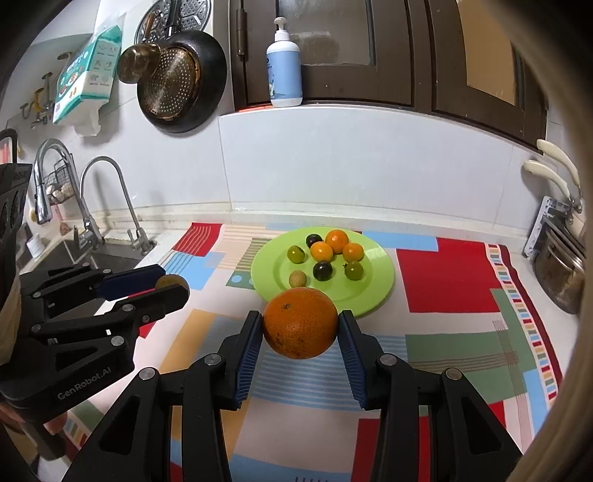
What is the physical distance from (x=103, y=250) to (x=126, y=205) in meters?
0.153

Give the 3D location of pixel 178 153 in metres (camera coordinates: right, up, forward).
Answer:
(-0.265, 0.221, 0.410)

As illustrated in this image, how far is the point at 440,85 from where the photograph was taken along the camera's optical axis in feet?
0.946

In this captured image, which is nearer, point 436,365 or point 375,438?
point 375,438

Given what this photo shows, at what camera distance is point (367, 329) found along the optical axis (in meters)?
0.268

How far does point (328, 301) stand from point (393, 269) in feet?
0.804

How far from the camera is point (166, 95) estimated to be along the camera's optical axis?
29.4 centimetres

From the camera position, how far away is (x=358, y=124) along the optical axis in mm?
329

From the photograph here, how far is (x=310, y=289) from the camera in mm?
120

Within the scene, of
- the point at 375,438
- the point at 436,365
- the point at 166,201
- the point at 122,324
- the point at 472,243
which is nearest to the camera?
the point at 122,324

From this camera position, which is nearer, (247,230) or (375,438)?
(375,438)

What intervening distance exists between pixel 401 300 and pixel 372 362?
0.841 feet

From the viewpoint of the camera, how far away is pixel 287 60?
0.282 m

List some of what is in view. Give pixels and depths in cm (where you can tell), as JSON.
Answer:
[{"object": "faucet", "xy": [141, 239], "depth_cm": 44.3}, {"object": "plate", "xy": [378, 274], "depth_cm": 32.8}, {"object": "brown fruit", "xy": [171, 283]}]

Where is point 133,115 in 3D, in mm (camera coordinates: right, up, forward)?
(-395, 332, 357)

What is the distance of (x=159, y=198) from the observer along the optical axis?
49.0 centimetres

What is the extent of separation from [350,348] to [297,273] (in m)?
0.235

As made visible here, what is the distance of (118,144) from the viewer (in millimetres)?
405
